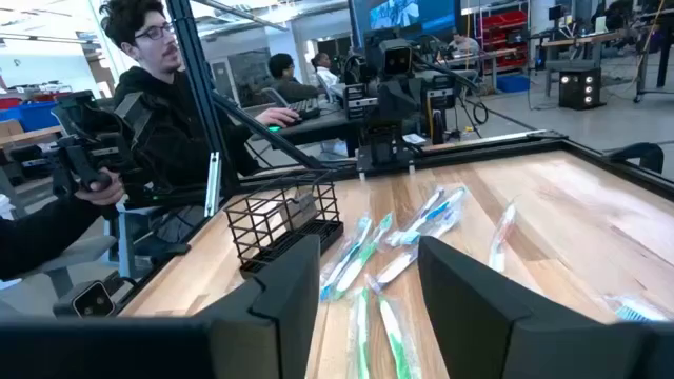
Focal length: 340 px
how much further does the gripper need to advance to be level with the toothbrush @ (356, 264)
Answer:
About 27.3 cm.
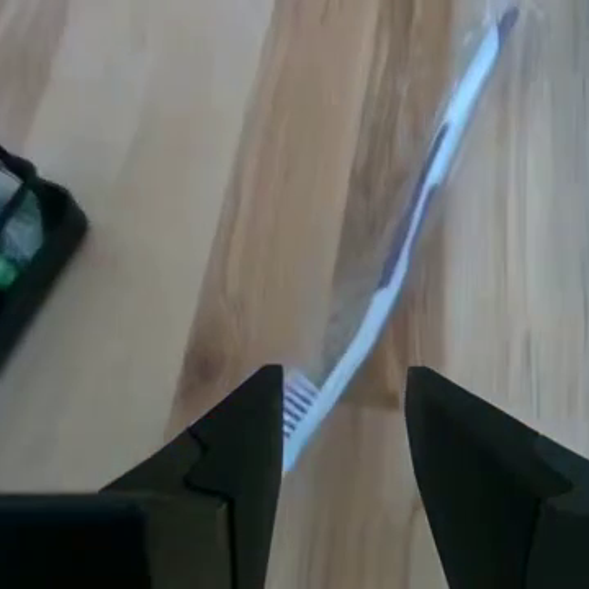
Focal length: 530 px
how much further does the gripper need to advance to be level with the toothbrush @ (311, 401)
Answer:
About 4.1 cm.
